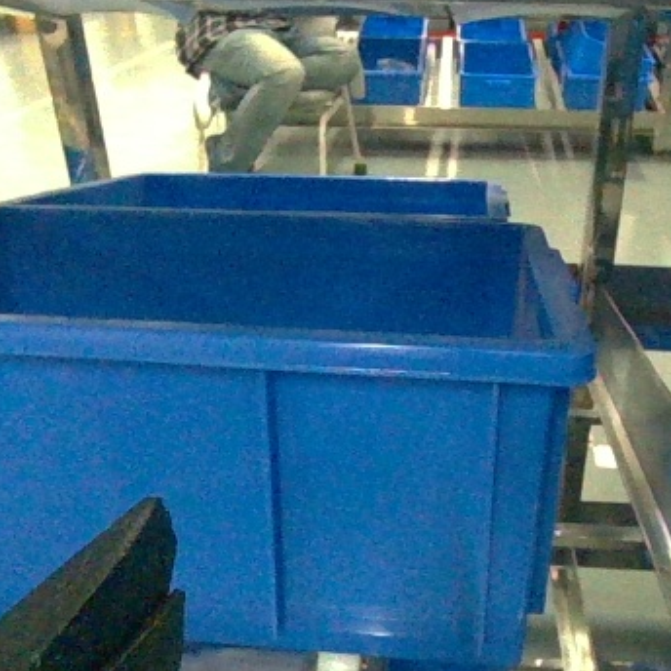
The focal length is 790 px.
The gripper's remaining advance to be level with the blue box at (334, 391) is 20.7 centimeters.
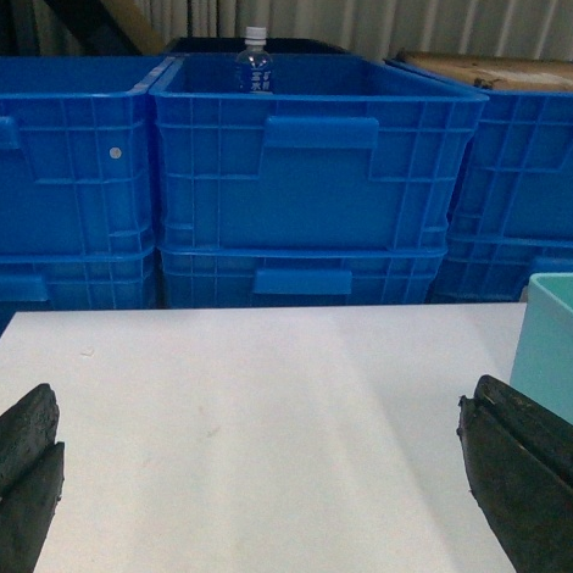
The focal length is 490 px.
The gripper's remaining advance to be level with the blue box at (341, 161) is 40.0 centimeters.
